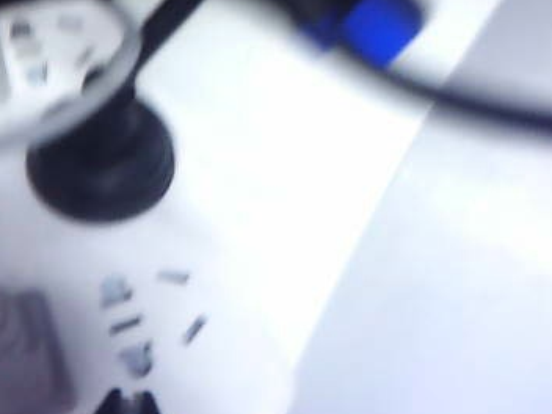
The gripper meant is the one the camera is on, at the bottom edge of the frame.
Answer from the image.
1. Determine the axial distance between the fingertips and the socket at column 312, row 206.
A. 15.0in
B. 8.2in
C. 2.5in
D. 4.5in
D
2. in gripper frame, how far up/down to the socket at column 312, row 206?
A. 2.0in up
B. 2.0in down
B
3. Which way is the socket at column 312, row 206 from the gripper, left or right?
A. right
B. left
A
